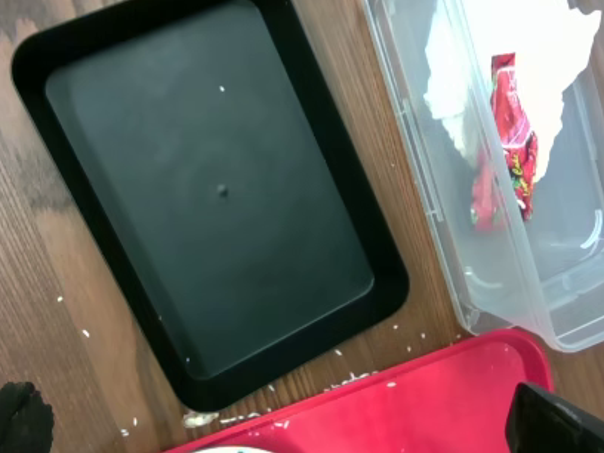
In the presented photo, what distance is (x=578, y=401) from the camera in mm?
456

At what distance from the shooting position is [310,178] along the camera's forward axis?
37.4 cm

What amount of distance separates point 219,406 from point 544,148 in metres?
0.323

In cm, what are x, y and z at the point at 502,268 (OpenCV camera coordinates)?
(17.0, 3.6, 41.6)

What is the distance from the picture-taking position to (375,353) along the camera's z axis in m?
0.396

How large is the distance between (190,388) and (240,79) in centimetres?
23.2

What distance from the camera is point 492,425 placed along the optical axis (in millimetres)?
427

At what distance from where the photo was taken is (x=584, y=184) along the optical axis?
441mm

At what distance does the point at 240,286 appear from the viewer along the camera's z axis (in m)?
0.361

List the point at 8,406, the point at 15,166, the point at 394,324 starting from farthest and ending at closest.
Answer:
the point at 394,324 → the point at 15,166 → the point at 8,406

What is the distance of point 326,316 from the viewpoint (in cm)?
38.2

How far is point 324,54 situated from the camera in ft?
1.233

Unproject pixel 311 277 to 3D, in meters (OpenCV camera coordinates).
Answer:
(0.007, 0.040, 0.377)

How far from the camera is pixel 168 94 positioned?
1.124 ft

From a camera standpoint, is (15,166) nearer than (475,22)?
Yes

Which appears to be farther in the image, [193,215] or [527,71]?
[527,71]

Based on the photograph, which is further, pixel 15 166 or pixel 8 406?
pixel 15 166

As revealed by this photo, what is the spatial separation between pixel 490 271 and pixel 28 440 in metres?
0.392

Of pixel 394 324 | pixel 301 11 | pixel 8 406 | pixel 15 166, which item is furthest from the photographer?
pixel 394 324

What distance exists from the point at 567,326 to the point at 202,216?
0.897ft

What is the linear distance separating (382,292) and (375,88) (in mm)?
163

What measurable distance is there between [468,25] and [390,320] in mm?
225

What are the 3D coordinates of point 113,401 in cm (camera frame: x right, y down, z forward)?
(-13.8, 12.8, 33.9)
